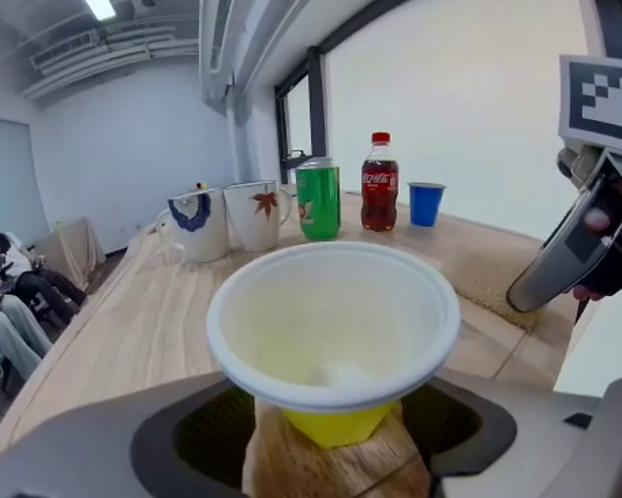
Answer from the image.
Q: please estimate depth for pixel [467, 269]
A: 20.4 cm
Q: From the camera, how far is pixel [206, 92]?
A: 233.1 cm
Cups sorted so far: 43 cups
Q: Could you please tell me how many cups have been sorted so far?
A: 43 cups
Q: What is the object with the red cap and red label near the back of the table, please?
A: It is a bottle of Coca-Cola.
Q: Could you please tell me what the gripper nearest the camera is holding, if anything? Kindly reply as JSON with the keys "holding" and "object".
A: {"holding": true, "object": "yellow cup with a white inside and rim"}
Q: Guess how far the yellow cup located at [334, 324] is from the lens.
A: 8.9 cm
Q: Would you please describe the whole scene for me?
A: A light wooden table stands in a room with pale walls and exposed pipes near the ceiling, and several drink containers are set out on it. A gripper holds a cup in the foreground, while another gripper-like device with a black-and-white marker is on the right. Part of a seated person can be seen at the far left.
